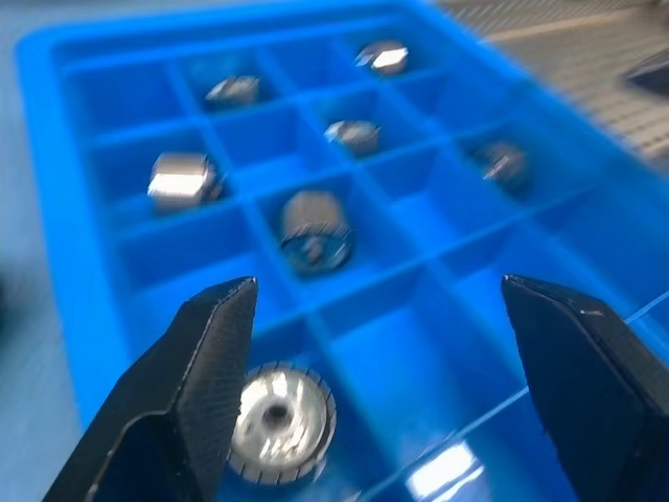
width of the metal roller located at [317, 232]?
2.8 centimetres
